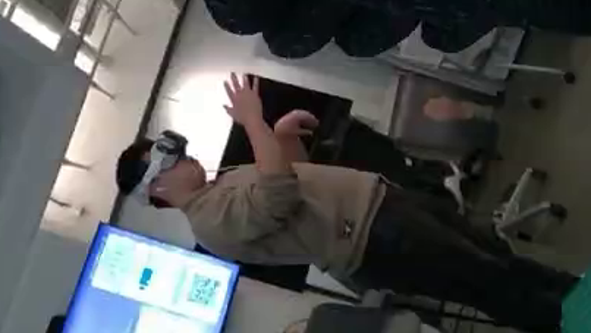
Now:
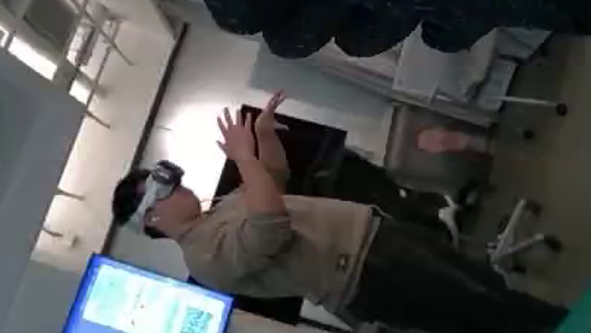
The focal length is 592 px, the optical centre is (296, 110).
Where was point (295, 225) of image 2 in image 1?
[302, 192]
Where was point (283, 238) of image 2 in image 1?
[292, 200]
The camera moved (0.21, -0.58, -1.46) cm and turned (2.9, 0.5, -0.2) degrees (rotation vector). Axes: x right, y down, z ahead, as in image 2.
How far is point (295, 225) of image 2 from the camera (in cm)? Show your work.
Match in image 1: (302, 192)
Lens distortion: small
With the camera's turn undone = (302, 192) rotated by (-2.9, -0.5, 0.2) degrees = (297, 223)
Shift in x = 297 - 295 = 2 px, too small to triangulate
Estimated depth ~ 143.5 cm
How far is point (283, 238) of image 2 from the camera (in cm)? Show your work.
Match in image 1: (292, 200)
Lens distortion: small
With the camera's turn undone = (292, 200) rotated by (-2.9, -0.5, 0.2) degrees = (286, 231)
Shift in y = 231 - 238 = -7 px, too small to triangulate
Estimated depth ~ 138.0 cm
